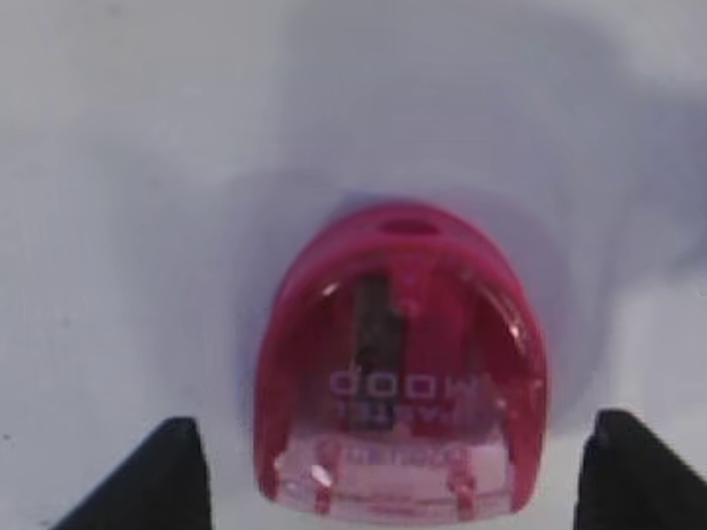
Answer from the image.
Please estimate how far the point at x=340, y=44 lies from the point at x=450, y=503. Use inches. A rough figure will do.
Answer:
~2 inches.
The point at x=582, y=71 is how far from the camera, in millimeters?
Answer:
~120 millimeters.
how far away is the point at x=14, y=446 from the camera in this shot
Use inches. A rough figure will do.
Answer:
~5 inches.
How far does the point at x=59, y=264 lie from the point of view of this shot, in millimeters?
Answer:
~129 millimeters.
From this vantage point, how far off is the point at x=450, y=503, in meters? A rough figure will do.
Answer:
~0.12 meters.
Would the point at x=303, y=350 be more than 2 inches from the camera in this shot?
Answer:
Yes.
